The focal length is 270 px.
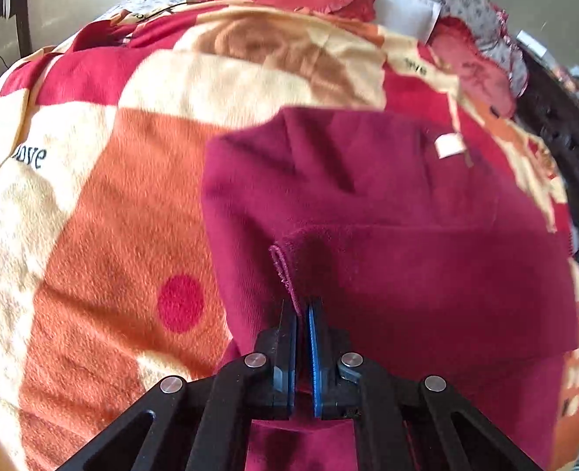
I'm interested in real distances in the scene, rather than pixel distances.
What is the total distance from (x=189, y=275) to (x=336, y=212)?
3.58 inches

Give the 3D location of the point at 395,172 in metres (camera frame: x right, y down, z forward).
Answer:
(0.074, -0.045, 0.176)

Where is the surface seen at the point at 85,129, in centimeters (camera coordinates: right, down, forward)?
(-15.6, -8.2, 15.0)

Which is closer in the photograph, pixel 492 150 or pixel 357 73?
pixel 357 73

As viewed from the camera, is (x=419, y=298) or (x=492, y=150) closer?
(x=419, y=298)

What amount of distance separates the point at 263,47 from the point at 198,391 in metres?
0.294

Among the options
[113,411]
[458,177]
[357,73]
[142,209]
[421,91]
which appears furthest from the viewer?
[421,91]

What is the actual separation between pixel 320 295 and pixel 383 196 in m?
0.088

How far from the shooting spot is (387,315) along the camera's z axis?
130 millimetres

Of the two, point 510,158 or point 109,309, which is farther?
point 510,158

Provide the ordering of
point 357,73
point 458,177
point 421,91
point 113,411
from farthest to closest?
point 421,91, point 357,73, point 458,177, point 113,411

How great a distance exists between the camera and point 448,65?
38.6 cm

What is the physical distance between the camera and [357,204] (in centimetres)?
14.9

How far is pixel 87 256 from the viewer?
0.127 meters

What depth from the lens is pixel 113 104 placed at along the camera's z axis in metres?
0.155

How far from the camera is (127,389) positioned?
0.356ft

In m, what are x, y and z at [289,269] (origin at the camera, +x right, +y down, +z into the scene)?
(0.000, 0.015, 0.115)

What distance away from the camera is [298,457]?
0.103 meters

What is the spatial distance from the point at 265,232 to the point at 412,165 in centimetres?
12.2

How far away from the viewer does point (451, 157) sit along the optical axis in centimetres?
19.3

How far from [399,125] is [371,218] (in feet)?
0.292

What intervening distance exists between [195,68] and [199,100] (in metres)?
0.035

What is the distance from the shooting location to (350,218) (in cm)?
14.5
